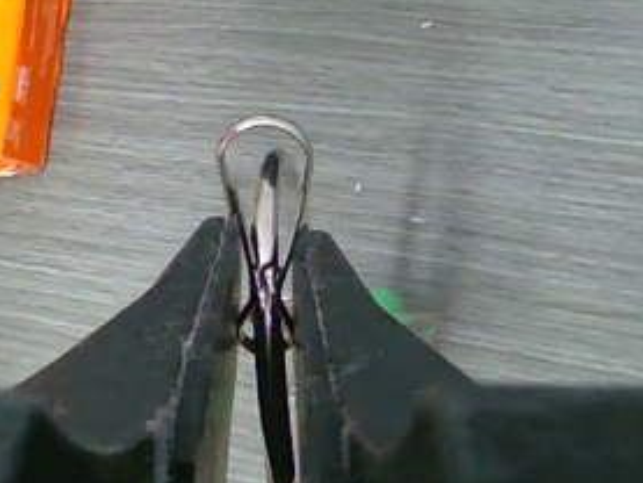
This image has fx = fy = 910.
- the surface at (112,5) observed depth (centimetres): 32.7
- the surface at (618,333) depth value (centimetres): 26.4
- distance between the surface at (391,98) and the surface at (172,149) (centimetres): 7.7
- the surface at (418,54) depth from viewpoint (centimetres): 29.2
